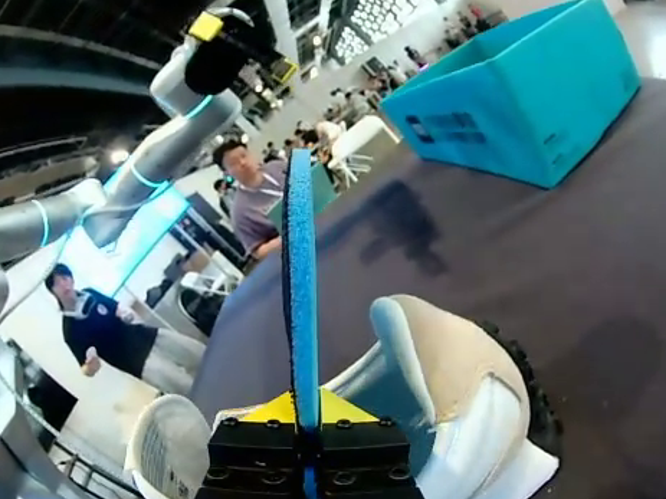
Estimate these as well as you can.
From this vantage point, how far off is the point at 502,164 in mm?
306 millimetres
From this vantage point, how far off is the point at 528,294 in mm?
190 millimetres
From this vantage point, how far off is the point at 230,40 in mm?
289 millimetres
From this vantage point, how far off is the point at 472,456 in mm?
77 millimetres
